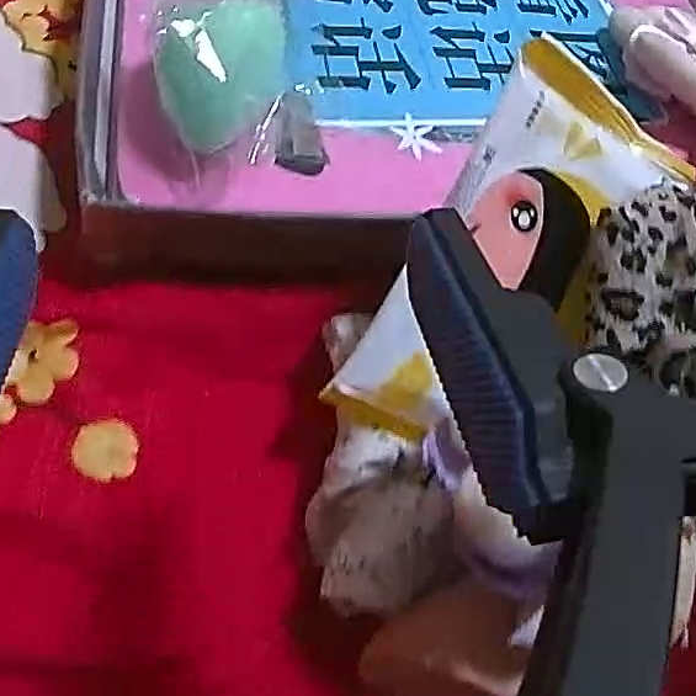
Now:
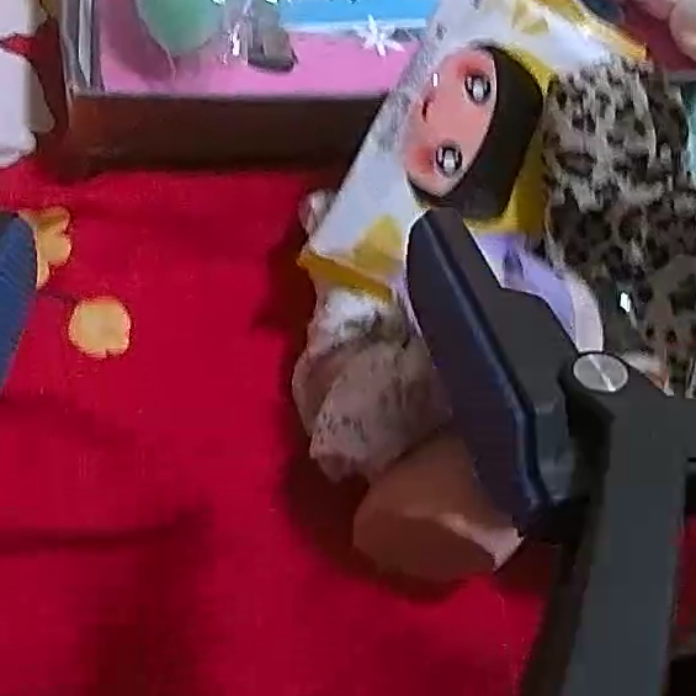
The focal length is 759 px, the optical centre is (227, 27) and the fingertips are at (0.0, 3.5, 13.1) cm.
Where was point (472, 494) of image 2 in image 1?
[482, 641]
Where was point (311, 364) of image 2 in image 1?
[327, 501]
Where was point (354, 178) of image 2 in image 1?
[386, 311]
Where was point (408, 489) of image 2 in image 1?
[418, 636]
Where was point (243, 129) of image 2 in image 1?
[269, 243]
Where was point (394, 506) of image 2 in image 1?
[403, 655]
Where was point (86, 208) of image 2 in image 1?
[97, 321]
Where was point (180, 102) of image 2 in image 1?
[202, 216]
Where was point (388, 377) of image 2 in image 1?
[409, 524]
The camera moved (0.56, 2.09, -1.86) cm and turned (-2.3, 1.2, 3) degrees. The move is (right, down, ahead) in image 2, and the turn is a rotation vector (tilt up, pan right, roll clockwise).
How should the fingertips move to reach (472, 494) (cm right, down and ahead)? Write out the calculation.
Same point in image 1: (482, 641)
Lens distortion: too large to triangulate
Depth by eye ≈ 14.1 cm
Right of the camera ≈ 5.5 cm
Down from the camera ≈ 10.5 cm
From the fingertips = (right, down, depth) - fingertips = (5.5, 10.5, 14.1) - (0.0, 3.5, 13.1) = (5.5, 7.0, 1.0) cm
Between the fingers? no
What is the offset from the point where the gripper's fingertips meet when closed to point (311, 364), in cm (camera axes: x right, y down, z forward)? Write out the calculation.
Same point in image 1: (327, 501)
Lens distortion: too large to triangulate
Depth by eye ≈ 18.2 cm
Right of the camera ≈ 2.2 cm
Down from the camera ≈ 8.7 cm
From the fingertips = (right, down, depth) - fingertips = (2.2, 8.7, 18.2) - (0.0, 3.5, 13.1) = (2.2, 5.2, 5.1) cm
Between the fingers? no
